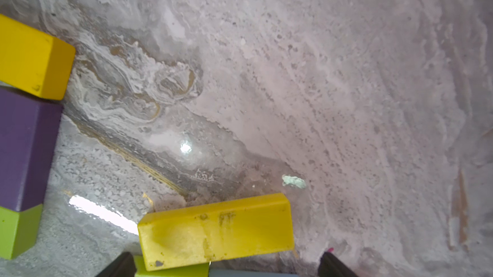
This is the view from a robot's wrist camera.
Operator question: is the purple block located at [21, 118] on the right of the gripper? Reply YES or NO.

NO

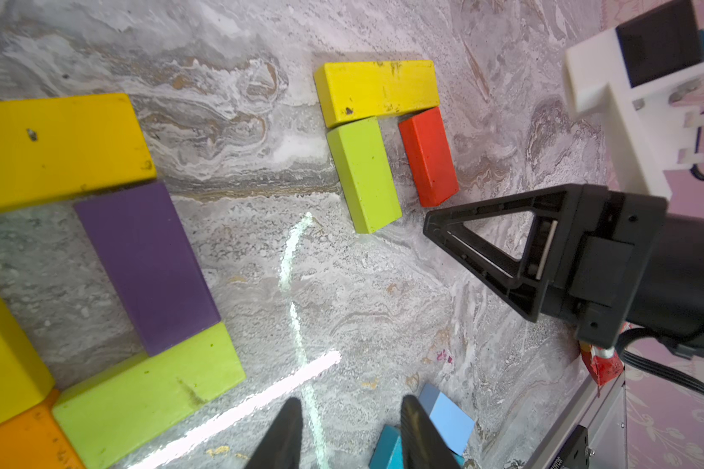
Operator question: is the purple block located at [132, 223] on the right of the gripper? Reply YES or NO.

NO

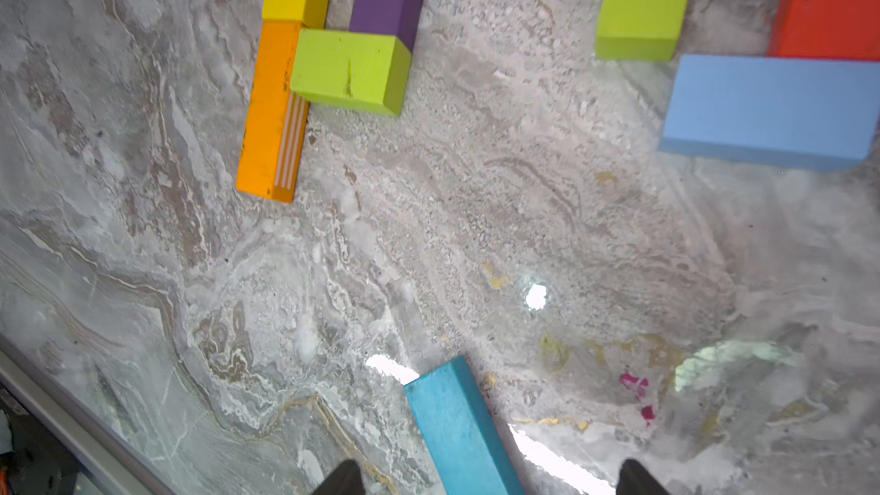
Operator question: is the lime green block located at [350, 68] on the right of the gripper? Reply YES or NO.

NO

